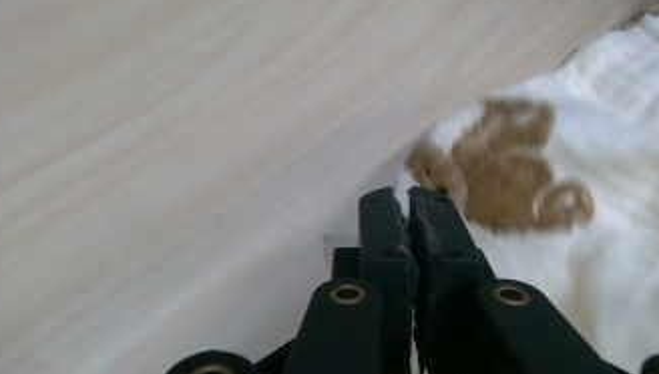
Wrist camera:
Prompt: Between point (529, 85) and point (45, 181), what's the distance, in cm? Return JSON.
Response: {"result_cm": 19.1}

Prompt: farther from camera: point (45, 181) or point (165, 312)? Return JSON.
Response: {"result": "point (45, 181)"}

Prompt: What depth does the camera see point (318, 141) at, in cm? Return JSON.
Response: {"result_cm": 16.8}

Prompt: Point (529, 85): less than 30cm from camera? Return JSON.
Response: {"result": true}

